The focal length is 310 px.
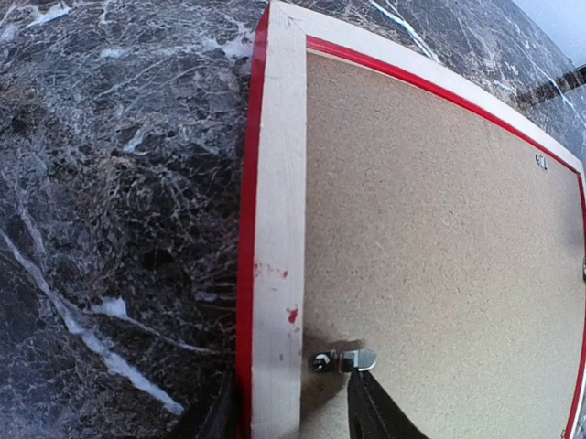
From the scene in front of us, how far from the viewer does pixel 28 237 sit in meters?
0.079

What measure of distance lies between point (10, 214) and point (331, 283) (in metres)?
0.113

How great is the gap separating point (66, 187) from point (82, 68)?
4.7cm

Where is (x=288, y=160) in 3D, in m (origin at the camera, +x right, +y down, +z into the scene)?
(0.001, -0.019, 0.096)

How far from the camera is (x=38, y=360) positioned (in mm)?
74

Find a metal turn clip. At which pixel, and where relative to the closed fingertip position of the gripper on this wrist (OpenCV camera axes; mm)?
(343,359), offset (17, -7, 5)

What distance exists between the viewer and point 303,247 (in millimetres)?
93

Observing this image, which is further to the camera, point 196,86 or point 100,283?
point 196,86

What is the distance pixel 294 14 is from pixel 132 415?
0.526 ft

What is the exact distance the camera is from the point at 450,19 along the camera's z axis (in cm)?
18.7

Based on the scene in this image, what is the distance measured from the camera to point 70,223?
0.279 feet

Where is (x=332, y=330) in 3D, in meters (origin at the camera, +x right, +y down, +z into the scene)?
(0.016, 0.037, 0.100)

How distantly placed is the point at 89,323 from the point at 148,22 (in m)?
0.116

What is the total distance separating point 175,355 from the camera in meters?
0.091

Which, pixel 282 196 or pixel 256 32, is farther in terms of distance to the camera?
pixel 256 32

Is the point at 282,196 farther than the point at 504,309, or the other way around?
the point at 504,309

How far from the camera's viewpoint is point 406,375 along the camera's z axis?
0.109 meters

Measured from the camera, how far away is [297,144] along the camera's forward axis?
0.098 metres
